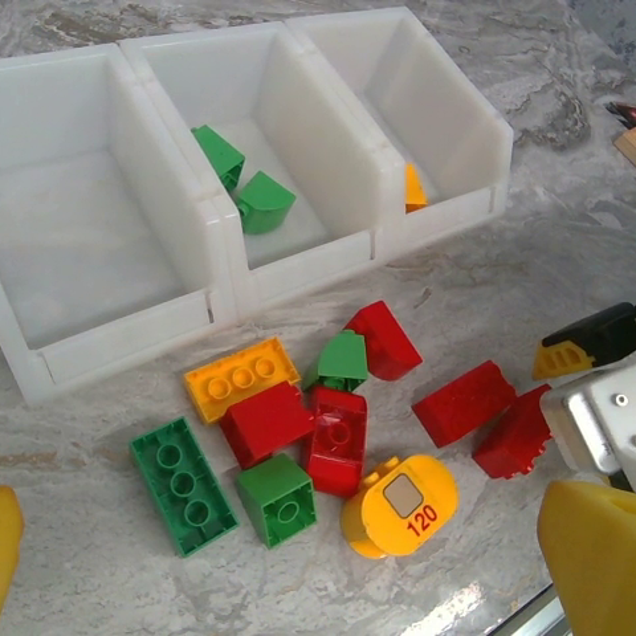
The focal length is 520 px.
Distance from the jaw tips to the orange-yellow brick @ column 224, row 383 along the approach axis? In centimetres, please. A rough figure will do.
19 cm.
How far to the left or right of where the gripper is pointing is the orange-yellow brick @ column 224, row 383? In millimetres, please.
Left 30 mm.
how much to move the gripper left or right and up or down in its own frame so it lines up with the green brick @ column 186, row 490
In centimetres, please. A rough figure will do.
Left 5 cm, then down 12 cm.
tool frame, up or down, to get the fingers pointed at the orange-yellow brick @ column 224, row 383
Down.
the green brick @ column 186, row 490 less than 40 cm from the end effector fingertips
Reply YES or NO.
YES.
